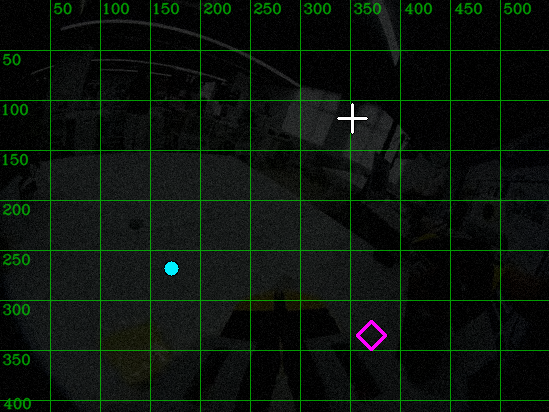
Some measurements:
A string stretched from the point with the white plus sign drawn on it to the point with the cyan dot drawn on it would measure five hundred twenty-nine centimetres.
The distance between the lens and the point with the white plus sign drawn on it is four hundred thirty-two centimetres.
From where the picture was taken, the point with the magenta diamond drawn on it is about twenty-seven centimetres away.
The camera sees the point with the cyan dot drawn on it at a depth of twenty-eight centimetres.
